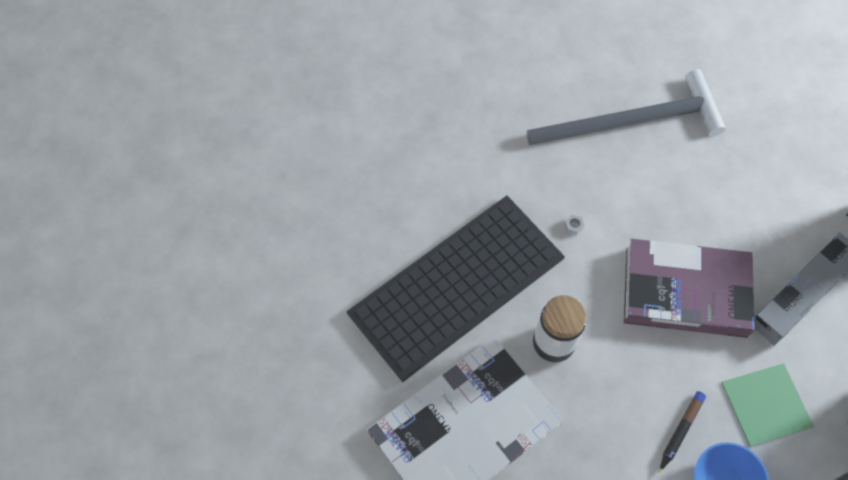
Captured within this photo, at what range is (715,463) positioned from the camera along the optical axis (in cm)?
123.7

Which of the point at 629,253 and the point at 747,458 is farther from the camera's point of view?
the point at 629,253

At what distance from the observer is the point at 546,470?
1238 mm

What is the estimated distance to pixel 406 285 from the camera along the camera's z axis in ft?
4.370

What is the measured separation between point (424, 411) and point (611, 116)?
1.795 feet

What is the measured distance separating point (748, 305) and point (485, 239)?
1.250 ft

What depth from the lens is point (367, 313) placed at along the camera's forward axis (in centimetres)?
131.4

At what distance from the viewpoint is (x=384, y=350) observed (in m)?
1.294

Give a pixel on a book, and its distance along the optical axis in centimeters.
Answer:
(689, 288), 131.5 centimeters

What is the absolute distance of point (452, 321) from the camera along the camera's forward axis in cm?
130.9

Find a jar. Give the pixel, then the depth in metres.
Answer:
(559, 328), 1.201 metres

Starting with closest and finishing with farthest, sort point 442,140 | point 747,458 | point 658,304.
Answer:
1. point 747,458
2. point 658,304
3. point 442,140

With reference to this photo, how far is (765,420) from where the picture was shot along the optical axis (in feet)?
4.147

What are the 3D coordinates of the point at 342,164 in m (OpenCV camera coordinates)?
(-0.126, -0.117, 1.436)

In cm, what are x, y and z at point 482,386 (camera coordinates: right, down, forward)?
(8.0, 20.0, 126.9)

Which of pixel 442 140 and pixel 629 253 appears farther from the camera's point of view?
pixel 442 140

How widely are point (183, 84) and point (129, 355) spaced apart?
0.456 metres

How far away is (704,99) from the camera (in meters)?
1.458

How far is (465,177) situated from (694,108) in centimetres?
37.8
